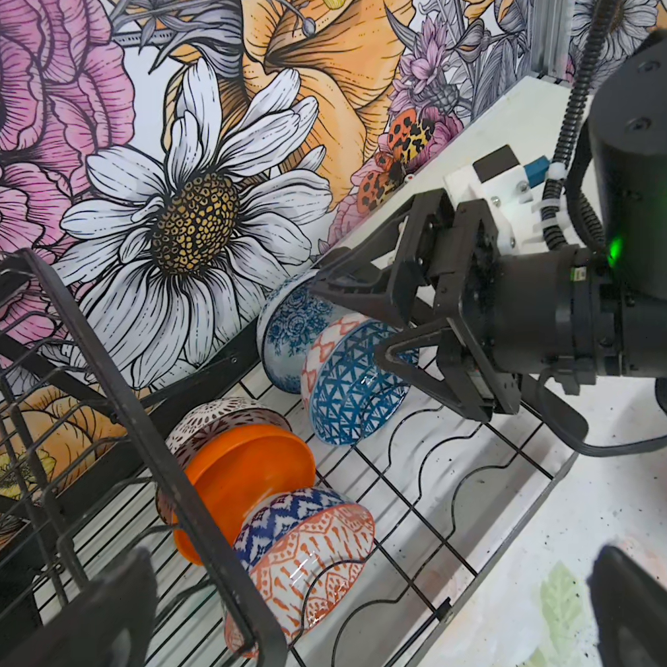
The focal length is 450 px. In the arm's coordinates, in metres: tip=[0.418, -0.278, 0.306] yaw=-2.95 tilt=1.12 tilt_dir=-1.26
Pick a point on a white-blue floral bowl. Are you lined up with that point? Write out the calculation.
White-blue floral bowl: pixel (296, 316)
Spot straight below the gripper: (462, 646)
Offset right in the image ≈ -0.113 m
Offset up in the image ≈ 0.228 m
Image right, in the arm's axes = (cos(yaw), sin(yaw)) = (cos(-2.95), sin(-2.95)) = (-0.982, -0.190)
Image up, in the arm's axes = (-sin(yaw), cos(yaw)) = (0.190, -0.982)
Move = offset right * image right + offset up * image up = -0.113 * (-0.982, -0.190) + 0.228 * (0.190, -0.982) = (0.154, -0.202) m
Target = tip + move = (0.418, -0.278) + (0.154, -0.202) = (0.572, -0.480) m
Length of the move = sqrt(0.154^2 + (-0.202)^2) = 0.254 m
Lined up (within 0.02 m)? 0.254 >= 0.02, so no
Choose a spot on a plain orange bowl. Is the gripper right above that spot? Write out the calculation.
Plain orange bowl: pixel (256, 462)
Spot straight below the gripper: (462, 646)
Offset right in the image ≈ -0.139 m
Offset up in the image ≈ 0.110 m
Image right, in the arm's axes = (cos(yaw), sin(yaw)) = (cos(-2.95), sin(-2.95)) = (-0.982, -0.190)
Image up, in the arm's axes = (-sin(yaw), cos(yaw)) = (0.190, -0.982)
Move = offset right * image right + offset up * image up = -0.139 * (-0.982, -0.190) + 0.110 * (0.190, -0.982) = (0.157, -0.082) m
Target = tip + move = (0.418, -0.278) + (0.157, -0.082) = (0.575, -0.360) m
Length of the move = sqrt(0.157^2 + (-0.082)^2) = 0.177 m
Lined up (within 0.02 m)? 0.177 >= 0.02, so no
